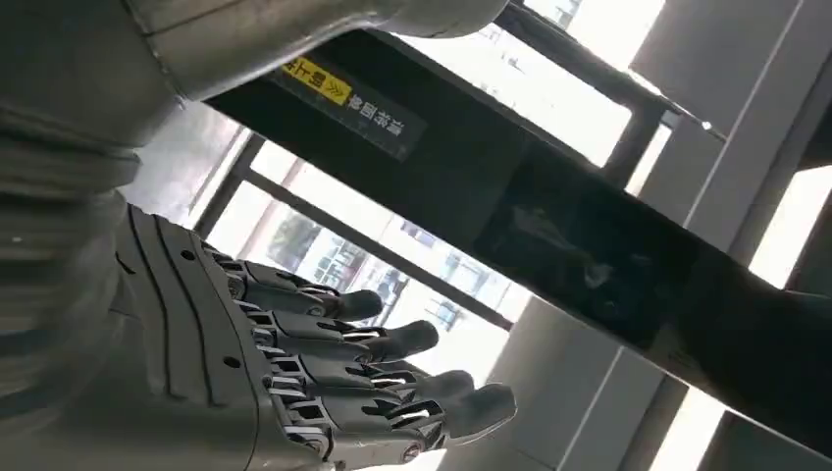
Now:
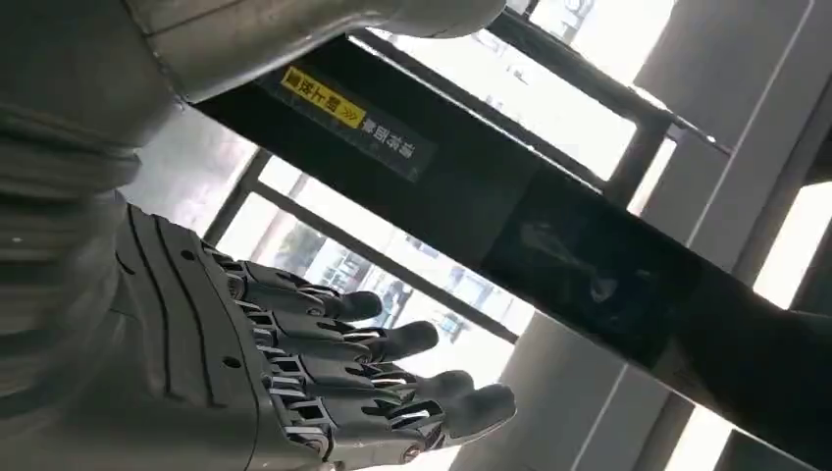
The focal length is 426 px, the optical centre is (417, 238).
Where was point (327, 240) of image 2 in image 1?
[322, 231]
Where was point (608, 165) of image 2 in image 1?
[604, 152]
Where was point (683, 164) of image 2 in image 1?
[679, 149]
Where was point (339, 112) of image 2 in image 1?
[325, 88]
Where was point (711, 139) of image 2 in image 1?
[707, 126]
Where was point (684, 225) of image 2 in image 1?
[680, 206]
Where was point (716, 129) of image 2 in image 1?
[712, 115]
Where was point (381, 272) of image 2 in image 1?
[376, 261]
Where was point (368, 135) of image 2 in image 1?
[354, 112]
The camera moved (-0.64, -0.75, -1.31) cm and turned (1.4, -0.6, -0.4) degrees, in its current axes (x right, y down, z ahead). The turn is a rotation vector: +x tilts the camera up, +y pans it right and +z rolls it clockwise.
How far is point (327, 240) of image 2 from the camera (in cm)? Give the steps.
In image 1: (322, 231)
Lens distortion: small
Corrected for the turn = (322, 231) rotated by (-1.4, 0.6, 0.4) degrees = (327, 241)
Shift in y = 241 - 240 = 1 px, too small to triangulate
Depth by eye ≈ 294.0 cm
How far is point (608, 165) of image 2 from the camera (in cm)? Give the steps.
In image 1: (604, 152)
Lens distortion: small
Corrected for the turn = (604, 152) rotated by (-1.4, 0.6, 0.4) degrees = (609, 164)
Shift in x = 609 - 608 = 1 px, too small to triangulate
Depth by eye ≈ 304.7 cm
